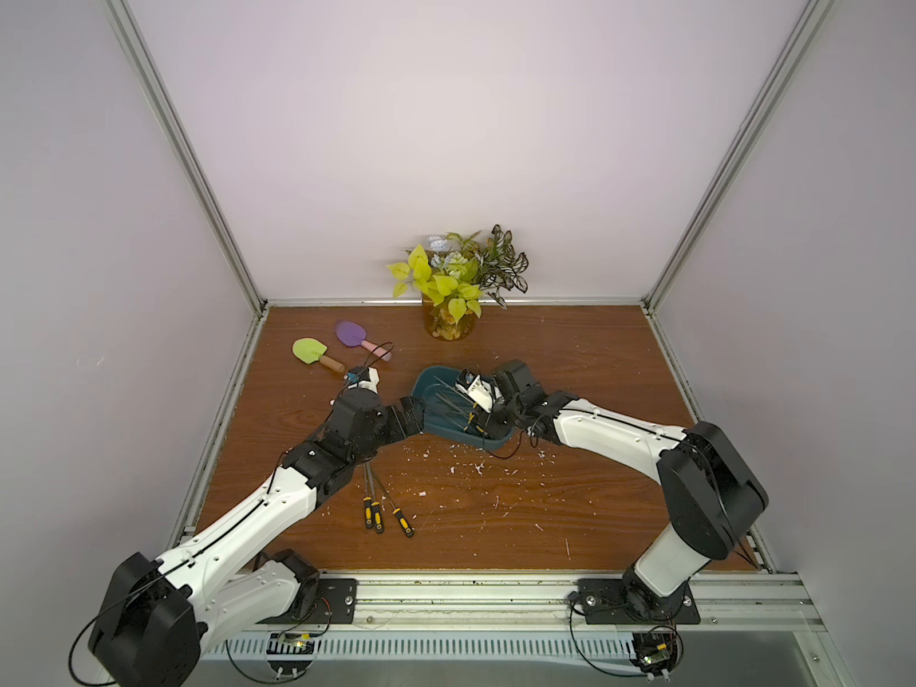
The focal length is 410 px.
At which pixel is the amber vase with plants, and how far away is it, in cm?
(455, 272), 103.8 cm
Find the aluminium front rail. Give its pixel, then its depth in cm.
(368, 601), 76.7 cm
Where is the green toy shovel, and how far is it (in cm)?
(311, 351), 112.6 cm
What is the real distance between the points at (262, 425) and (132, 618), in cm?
57.4
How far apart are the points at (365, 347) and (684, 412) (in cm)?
82.3
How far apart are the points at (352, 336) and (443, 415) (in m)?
0.360
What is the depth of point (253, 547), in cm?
48.9
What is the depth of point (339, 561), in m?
0.806
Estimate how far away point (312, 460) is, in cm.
58.5
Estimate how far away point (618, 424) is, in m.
0.564
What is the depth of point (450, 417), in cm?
98.3
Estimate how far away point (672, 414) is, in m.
1.006
